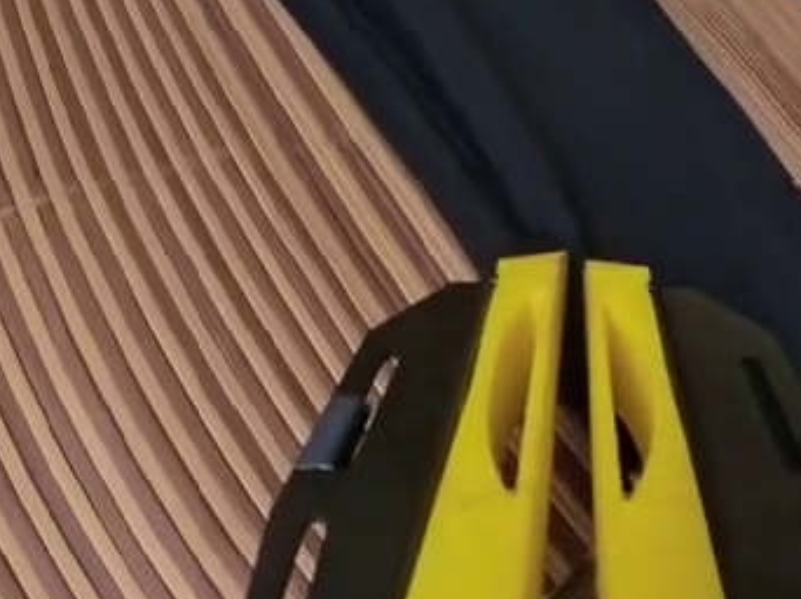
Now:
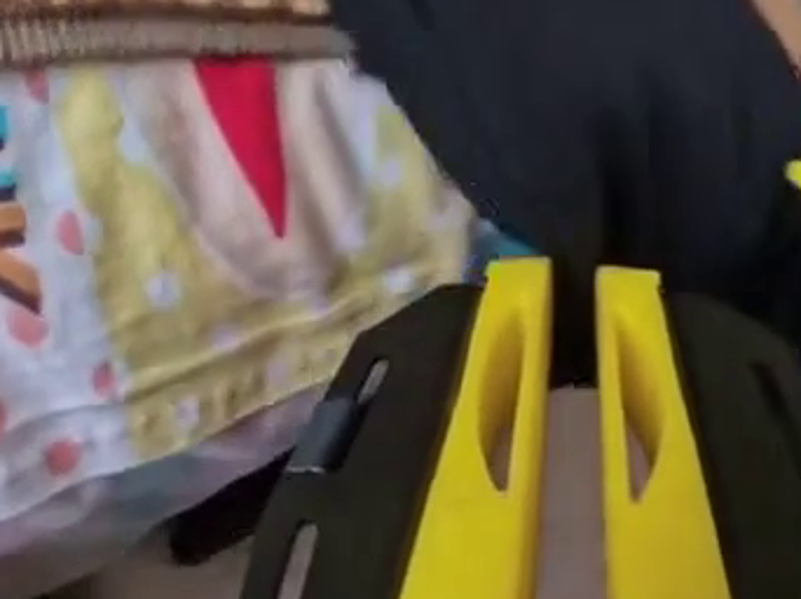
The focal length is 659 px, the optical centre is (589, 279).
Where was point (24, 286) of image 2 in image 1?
out of view
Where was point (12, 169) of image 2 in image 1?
out of view
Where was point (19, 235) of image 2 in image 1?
out of view
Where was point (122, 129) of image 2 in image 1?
out of view
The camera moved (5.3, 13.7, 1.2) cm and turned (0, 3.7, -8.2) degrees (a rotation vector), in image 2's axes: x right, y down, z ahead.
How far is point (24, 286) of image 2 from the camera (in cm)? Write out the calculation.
In image 1: out of view, so can't triangulate
Estimated depth: about 12.0 cm
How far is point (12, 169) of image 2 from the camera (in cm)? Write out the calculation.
In image 1: out of view, so can't triangulate
Estimated depth: about 11.6 cm
